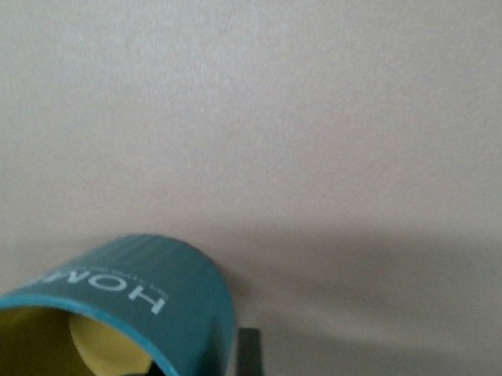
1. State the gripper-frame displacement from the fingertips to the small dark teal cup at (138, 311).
1.9cm left, then 2.8cm up, then 2.9cm back
